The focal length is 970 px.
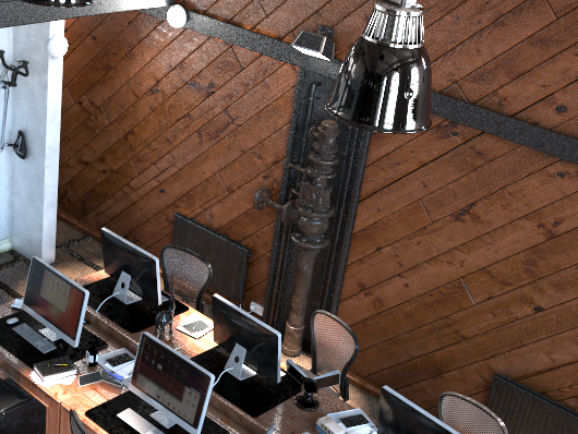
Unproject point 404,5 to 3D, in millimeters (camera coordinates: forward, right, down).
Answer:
(3905, 455, -840)

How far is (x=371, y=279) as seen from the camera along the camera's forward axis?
8.67m

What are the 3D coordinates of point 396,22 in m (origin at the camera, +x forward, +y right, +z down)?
(3.91, 0.43, -0.78)

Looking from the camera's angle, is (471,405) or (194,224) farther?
(194,224)

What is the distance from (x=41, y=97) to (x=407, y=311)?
411 centimetres

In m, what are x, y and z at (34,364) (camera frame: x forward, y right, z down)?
(7.21, -1.93, 1.12)

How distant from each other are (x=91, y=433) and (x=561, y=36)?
438cm

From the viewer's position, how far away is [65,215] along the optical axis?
36.7 ft

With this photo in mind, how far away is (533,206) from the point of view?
753cm

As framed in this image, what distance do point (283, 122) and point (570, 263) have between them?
285 cm

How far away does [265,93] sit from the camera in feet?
29.2

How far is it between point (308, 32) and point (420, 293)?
2424mm

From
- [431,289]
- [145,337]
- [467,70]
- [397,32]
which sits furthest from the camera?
[431,289]

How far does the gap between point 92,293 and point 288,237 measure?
1.96 metres

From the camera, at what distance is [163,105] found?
976 centimetres

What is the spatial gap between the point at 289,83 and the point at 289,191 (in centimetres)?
100

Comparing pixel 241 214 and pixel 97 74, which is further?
pixel 97 74

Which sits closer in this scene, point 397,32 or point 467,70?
point 397,32

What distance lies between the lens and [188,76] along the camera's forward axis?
944 centimetres

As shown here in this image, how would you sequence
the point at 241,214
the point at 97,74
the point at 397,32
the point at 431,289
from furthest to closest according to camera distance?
the point at 97,74 > the point at 241,214 > the point at 431,289 > the point at 397,32

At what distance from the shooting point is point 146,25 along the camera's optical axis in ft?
31.6

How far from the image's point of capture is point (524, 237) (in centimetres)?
764

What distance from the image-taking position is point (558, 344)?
769 cm
